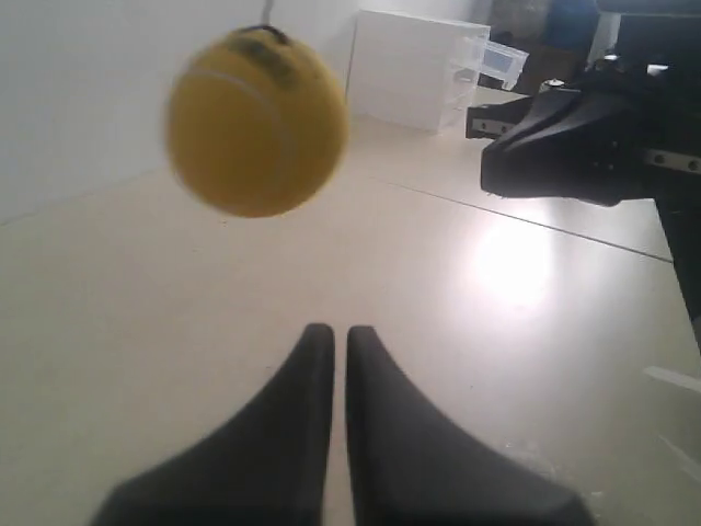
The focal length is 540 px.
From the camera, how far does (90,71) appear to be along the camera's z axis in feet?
1.981

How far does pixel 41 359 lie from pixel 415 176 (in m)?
0.611

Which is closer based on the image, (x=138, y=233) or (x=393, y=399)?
(x=393, y=399)

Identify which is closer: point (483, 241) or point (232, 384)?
point (232, 384)

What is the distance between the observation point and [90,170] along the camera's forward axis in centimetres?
65.5

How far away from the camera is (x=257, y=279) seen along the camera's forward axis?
0.542m

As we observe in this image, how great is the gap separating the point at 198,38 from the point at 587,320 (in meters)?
0.597

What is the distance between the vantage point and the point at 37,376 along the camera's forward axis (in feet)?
1.290

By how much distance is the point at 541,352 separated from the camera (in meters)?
0.485

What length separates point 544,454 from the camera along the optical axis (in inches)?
14.85

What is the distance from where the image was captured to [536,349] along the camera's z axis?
19.19 inches

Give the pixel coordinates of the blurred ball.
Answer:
[256,122]

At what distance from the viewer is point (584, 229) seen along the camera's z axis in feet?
2.471

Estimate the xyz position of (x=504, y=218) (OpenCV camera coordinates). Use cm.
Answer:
(21.9, -2.8, 76.0)

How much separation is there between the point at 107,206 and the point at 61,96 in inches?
5.35

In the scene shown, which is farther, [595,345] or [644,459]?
[595,345]

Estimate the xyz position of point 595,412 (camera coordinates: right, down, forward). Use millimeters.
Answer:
(191, 134, 421)

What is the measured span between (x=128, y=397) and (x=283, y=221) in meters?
0.326
